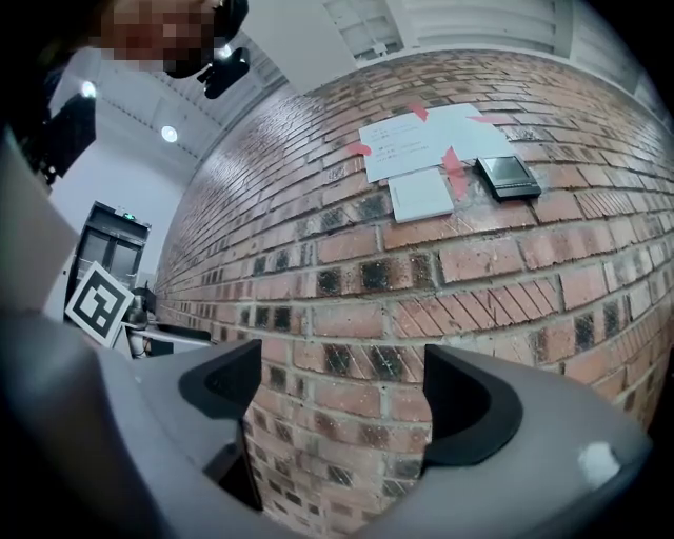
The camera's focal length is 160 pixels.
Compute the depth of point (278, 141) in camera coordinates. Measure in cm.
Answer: 56.2 centimeters
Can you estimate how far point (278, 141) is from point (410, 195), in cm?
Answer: 66.1 centimeters
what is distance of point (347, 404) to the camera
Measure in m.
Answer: 0.193 meters
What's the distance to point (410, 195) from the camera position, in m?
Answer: 0.227 meters
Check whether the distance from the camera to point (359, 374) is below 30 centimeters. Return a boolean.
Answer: true
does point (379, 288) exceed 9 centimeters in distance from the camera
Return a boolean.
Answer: true
